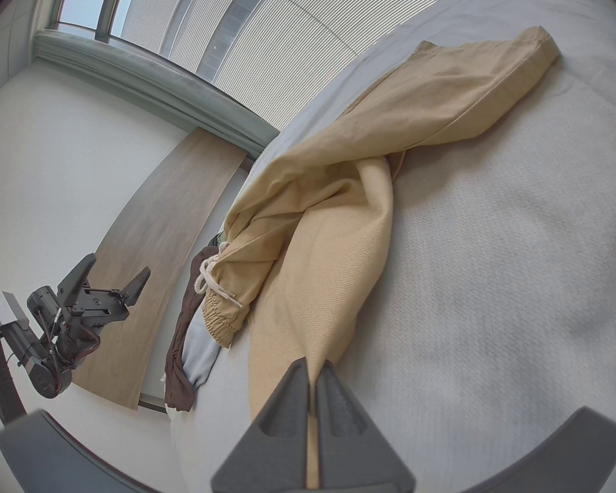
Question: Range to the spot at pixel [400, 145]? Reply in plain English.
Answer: The spot at pixel [400, 145] lies at roughly 0.111 meters from the camera.

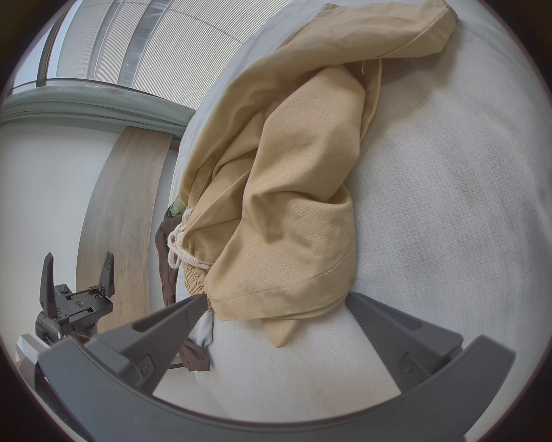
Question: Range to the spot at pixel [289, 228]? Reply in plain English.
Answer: The spot at pixel [289, 228] lies at roughly 0.092 meters from the camera.

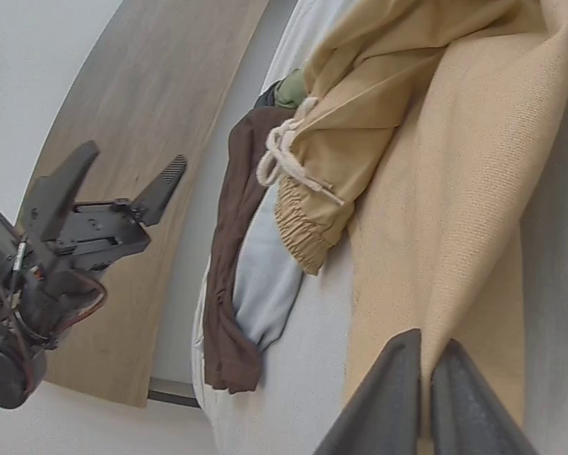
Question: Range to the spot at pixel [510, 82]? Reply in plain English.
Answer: The spot at pixel [510, 82] lies at roughly 0.092 meters from the camera.

